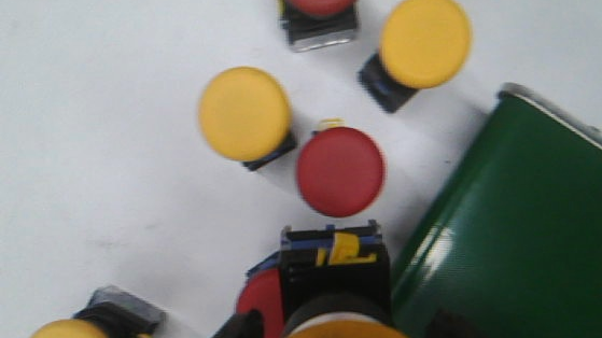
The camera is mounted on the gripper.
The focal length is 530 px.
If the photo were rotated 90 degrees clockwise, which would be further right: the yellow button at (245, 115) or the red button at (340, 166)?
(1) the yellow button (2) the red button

(1)

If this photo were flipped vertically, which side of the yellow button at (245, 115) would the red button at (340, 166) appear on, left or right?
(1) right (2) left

(1)

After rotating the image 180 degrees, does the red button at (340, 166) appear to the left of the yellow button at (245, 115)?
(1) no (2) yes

(2)

